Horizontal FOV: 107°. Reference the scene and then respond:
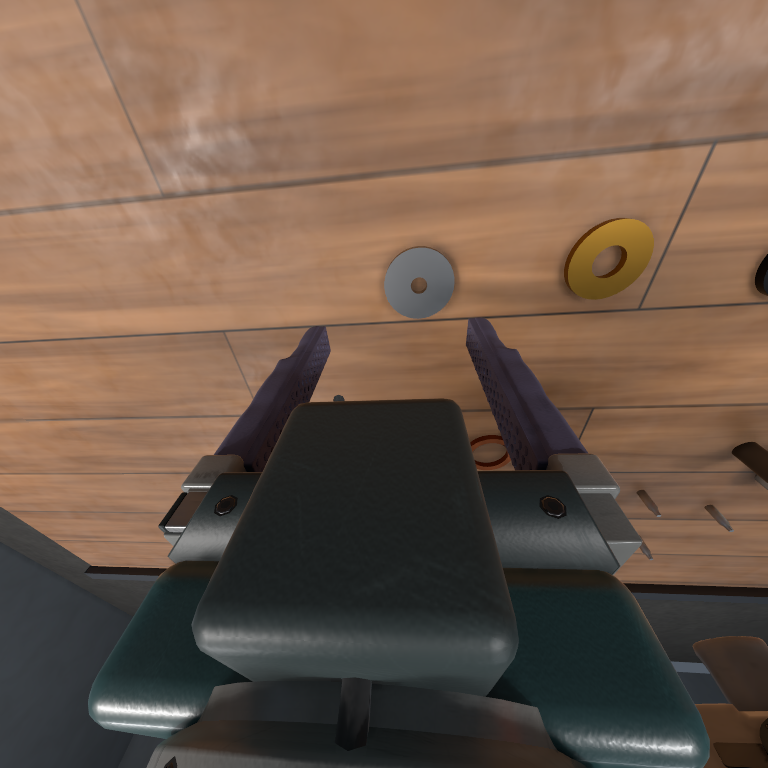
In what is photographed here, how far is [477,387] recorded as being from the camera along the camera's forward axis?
351mm

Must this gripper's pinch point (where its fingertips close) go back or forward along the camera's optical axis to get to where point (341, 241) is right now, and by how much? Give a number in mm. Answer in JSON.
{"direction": "forward", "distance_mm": 97}

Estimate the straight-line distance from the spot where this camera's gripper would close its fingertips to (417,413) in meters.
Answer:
0.123

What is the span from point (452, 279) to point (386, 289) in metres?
0.064

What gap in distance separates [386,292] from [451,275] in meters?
0.064

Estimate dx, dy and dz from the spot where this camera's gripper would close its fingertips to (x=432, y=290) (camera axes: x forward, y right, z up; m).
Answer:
(0.111, 0.040, 0.063)

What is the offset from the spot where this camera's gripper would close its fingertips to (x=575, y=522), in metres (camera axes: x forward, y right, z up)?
(-0.114, 0.028, -0.054)

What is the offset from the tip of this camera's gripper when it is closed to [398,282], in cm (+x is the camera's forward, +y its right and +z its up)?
(10.8, 0.7, 7.0)

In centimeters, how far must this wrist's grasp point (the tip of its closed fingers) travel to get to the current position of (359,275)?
14.3

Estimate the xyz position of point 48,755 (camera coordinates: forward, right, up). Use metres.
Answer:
(3.199, -3.806, -4.215)

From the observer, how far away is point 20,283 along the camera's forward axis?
30.6 cm

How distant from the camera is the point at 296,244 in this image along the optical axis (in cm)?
26.7

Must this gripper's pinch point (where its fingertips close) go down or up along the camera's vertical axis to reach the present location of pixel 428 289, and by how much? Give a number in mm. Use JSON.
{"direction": "up", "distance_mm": 64}

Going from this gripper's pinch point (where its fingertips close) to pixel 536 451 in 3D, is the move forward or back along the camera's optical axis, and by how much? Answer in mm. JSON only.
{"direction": "back", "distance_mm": 87}

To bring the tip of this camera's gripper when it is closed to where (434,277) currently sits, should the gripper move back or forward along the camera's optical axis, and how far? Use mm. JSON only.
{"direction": "forward", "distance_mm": 104}

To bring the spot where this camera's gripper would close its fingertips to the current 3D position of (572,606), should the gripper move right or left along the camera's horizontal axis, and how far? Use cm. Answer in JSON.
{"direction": "right", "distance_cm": 2.1}

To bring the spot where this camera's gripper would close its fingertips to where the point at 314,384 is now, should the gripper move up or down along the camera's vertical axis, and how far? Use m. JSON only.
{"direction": "down", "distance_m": 0.029}

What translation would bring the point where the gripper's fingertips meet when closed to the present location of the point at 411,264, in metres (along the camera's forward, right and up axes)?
(0.098, 0.019, 0.083)

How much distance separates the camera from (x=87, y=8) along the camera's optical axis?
0.189 metres

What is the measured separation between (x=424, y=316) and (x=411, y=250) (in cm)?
6.5
